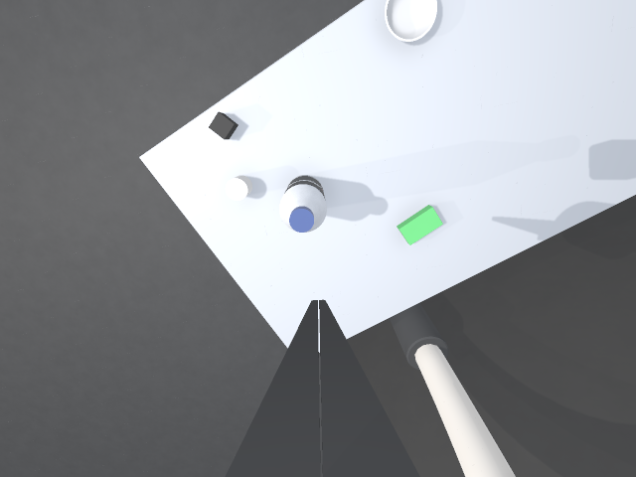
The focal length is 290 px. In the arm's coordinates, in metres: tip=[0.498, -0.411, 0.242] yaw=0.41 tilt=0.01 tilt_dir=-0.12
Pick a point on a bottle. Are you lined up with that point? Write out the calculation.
Bottle: pixel (305, 200)
Spot straight below the gripper: (314, 208)
Gap right in the picture ≈ -0.012 m
Gap up in the picture ≈ 0.011 m
Picture right, in the arm's axes = (cos(yaw), sin(yaw)) = (cos(0.41), sin(0.41)) = (0.917, 0.399)
Picture up, in the arm's axes = (-sin(yaw), cos(yaw)) = (-0.399, 0.917)
Move = gap right × picture right + gap up × picture up = -0.012 × (0.917, 0.399) + 0.011 × (-0.399, 0.917) = (-0.015, 0.005) m
Goal = tip + move = (0.498, -0.411) + (-0.015, 0.005) = (0.483, -0.406) m
Distance to move = √((-0.015)² + 0.005²) = 0.016 m
Lined up (within 0.02 m)? 0.016 < 0.02, so yes
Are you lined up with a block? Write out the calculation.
Block: pixel (223, 125)
Spot straight below the gripper: (314, 208)
Gap right in the picture ≈ -0.140 m
Gap up in the picture ≈ 0.107 m
Picture right, in the arm's axes = (cos(yaw), sin(yaw)) = (cos(0.41), sin(0.41)) = (0.917, 0.399)
Picture up, in the arm's axes = (-sin(yaw), cos(yaw)) = (-0.399, 0.917)
Move = gap right × picture right + gap up × picture up = -0.140 × (0.917, 0.399) + 0.107 × (-0.399, 0.917) = (-0.171, 0.042) m
Goal = tip + move = (0.498, -0.411) + (-0.171, 0.042) = (0.327, -0.369) m
Distance to move = √((-0.171)² + 0.042²) = 0.176 m
Lined up (within 0.02 m)? 0.176 ≥ 0.02, so no
